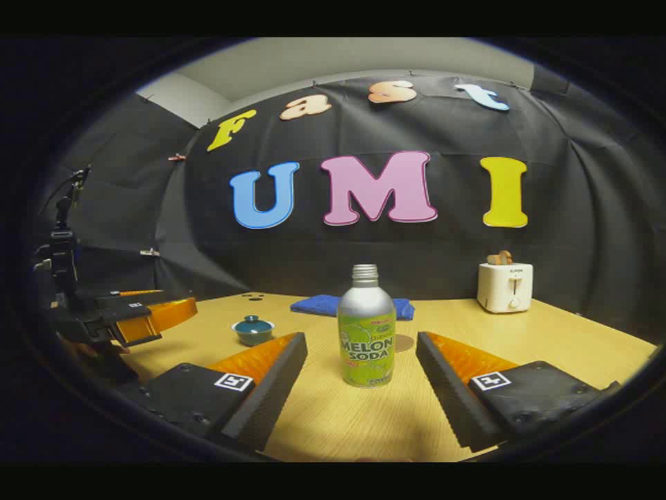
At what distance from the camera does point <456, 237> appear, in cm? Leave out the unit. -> 63.1
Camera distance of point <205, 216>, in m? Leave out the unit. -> 0.967
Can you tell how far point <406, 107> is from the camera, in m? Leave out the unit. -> 0.632
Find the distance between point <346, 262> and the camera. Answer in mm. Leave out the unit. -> 767
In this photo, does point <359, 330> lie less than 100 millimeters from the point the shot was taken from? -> nope
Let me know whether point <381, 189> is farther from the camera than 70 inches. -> nope
